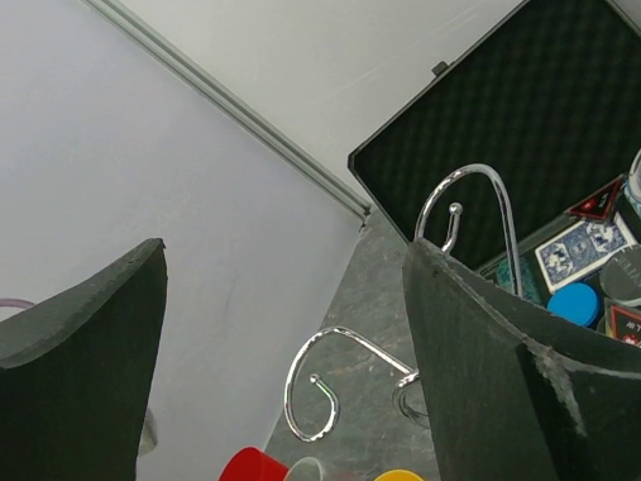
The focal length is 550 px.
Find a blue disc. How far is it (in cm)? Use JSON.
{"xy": [574, 304], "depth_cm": 50.3}
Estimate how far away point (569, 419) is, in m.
0.061
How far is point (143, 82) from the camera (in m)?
0.973
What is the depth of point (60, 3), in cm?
92.8
